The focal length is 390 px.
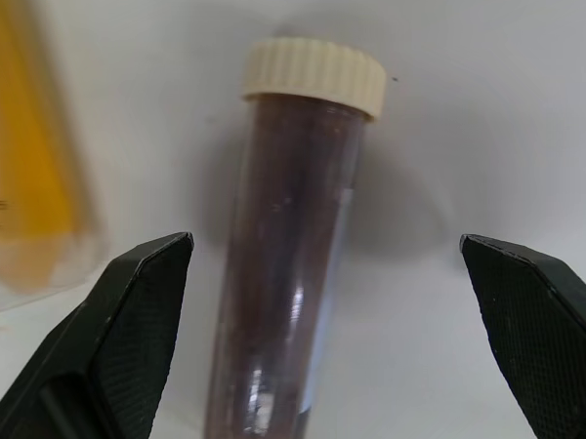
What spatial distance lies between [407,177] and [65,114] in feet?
0.350

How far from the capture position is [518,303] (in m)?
0.076

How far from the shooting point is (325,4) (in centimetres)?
10.3

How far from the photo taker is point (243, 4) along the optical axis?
106 millimetres

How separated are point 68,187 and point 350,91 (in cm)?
8.8

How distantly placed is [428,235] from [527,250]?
33 mm

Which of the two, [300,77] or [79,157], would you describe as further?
[79,157]

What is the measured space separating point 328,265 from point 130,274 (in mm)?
48

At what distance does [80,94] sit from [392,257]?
0.108m

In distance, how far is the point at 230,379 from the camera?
0.325 feet

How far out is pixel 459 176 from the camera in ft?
0.355

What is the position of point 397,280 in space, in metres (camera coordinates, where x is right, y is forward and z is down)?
(0.030, 0.110, 0.017)

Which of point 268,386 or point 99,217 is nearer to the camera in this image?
point 268,386

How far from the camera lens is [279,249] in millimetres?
93

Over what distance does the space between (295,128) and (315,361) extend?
62 mm

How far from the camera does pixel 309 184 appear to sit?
0.090m

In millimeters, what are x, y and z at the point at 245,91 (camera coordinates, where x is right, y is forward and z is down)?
(-12, 94, -31)

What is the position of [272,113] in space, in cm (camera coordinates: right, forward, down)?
(-0.5, 9.0, -2.5)

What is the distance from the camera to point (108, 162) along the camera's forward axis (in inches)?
4.78

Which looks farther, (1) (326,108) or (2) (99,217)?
(2) (99,217)

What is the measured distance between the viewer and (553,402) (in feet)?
0.219
